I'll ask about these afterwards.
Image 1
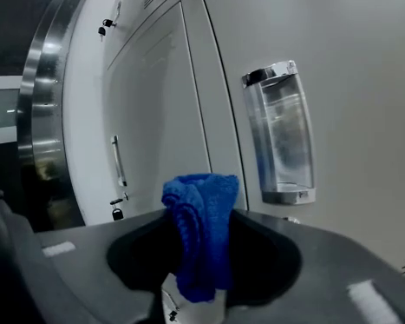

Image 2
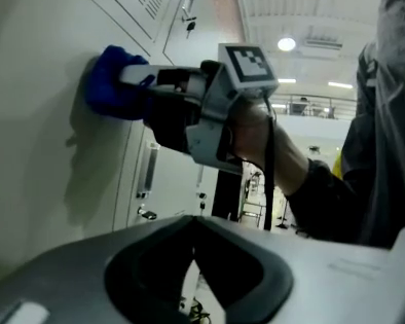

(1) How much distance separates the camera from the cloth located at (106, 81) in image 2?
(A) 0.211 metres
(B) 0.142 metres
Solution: B
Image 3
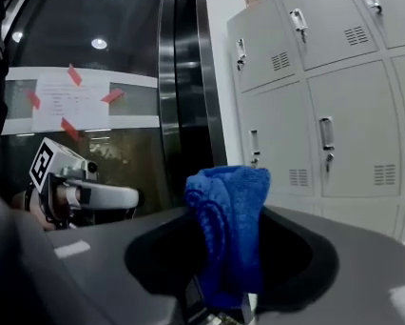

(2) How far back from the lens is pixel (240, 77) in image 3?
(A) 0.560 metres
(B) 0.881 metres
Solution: A
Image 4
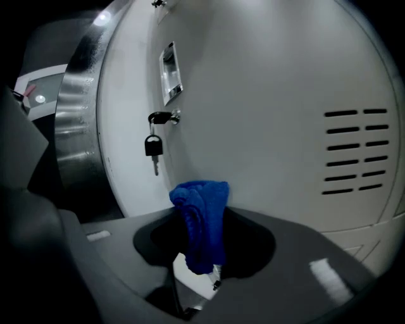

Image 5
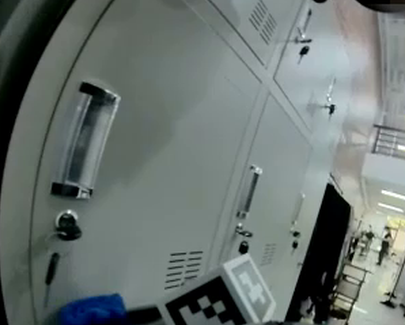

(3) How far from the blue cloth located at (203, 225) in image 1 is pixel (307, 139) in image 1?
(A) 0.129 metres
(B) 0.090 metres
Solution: B
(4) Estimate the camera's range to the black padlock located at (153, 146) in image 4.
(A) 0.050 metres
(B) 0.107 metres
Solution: B
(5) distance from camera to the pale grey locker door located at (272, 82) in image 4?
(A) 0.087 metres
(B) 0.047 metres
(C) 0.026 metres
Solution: B
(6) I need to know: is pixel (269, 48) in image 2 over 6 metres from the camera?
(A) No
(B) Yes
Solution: A
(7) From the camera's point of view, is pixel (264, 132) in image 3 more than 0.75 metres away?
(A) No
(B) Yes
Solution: A
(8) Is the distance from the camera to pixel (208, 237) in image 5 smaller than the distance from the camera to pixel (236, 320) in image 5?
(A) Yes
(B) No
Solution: B
